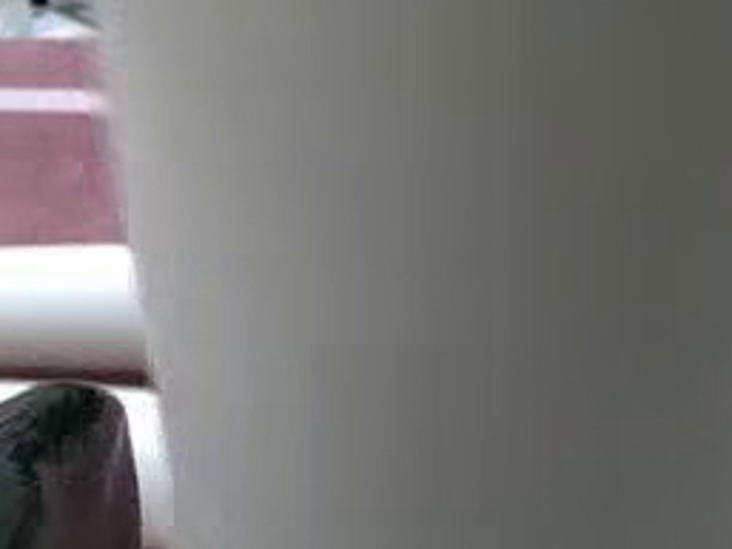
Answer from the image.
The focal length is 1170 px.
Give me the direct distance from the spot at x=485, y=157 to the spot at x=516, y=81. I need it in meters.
about 0.004 meters
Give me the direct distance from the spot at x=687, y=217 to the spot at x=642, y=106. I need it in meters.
about 0.007 meters
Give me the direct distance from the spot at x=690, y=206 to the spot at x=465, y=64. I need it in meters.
about 0.014 meters
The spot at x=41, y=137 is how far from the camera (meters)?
about 0.488 meters
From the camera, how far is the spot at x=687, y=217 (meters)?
about 0.064 meters
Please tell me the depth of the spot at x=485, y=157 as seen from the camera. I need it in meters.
about 0.064 meters
